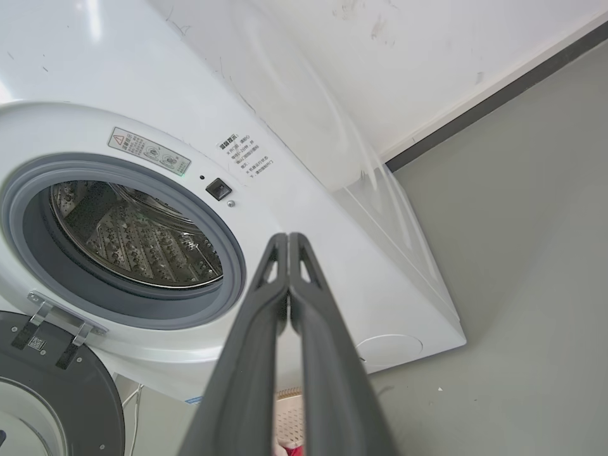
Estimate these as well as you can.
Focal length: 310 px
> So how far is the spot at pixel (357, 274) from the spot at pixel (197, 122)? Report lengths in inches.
10.3
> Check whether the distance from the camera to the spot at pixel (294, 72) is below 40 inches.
yes
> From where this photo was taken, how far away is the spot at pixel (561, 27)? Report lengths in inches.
28.7
